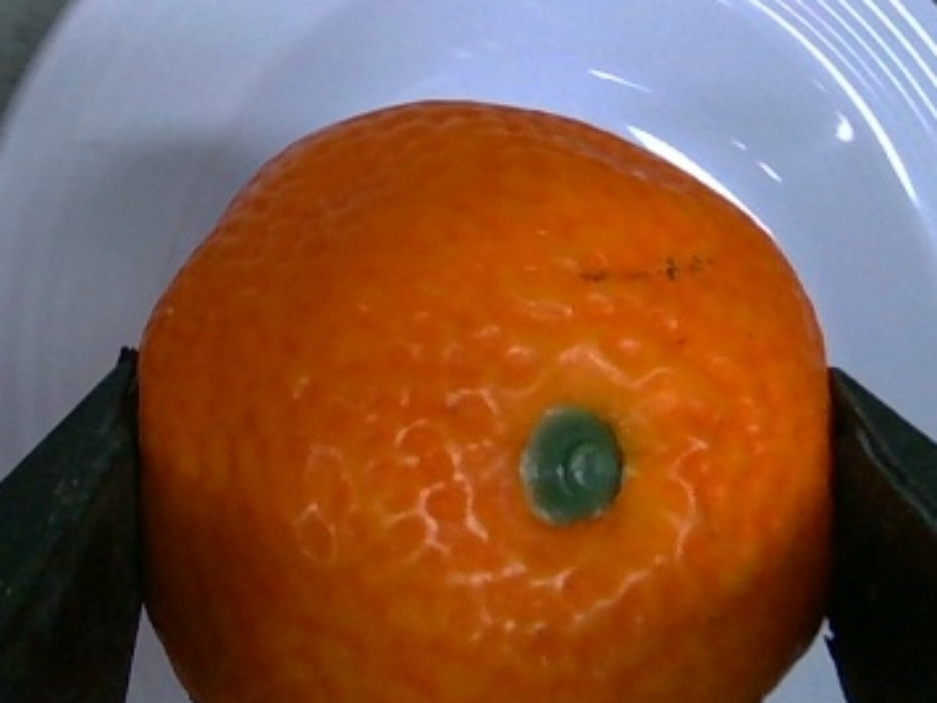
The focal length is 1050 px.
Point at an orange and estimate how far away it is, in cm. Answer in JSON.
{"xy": [444, 622], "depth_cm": 7.6}
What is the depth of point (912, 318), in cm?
20.9
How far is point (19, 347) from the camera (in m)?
0.14
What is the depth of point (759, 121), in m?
0.21
